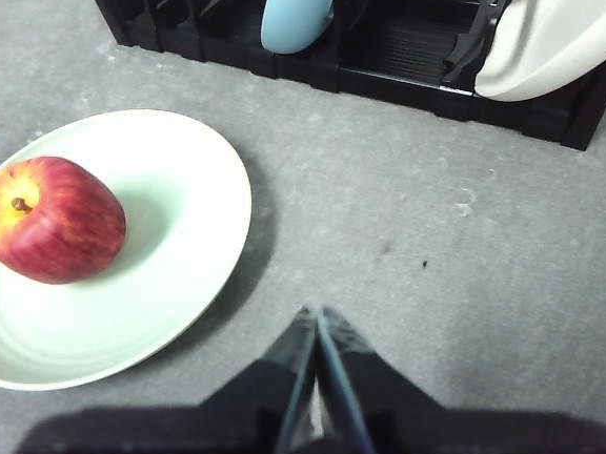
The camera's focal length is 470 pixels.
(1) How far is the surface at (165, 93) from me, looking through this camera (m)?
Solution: About 0.394 m
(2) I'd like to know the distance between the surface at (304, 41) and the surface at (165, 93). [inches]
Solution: About 5.2 in
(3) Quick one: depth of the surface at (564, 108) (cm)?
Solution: About 29.2 cm
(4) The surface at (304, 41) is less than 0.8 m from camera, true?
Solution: Yep
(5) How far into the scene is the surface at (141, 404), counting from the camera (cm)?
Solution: About 25.9 cm
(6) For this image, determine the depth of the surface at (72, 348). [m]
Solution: About 0.272 m
